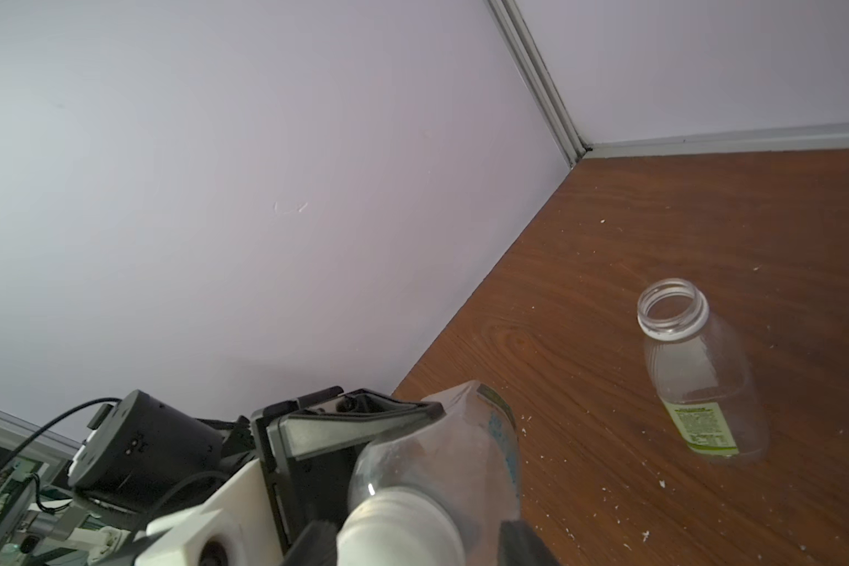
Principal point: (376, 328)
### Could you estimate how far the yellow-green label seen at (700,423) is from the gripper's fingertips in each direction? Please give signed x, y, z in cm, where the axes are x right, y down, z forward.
[24.4, 2.0, 20.8]

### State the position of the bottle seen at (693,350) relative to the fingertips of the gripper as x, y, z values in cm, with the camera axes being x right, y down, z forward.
[20.5, -3.8, 16.6]

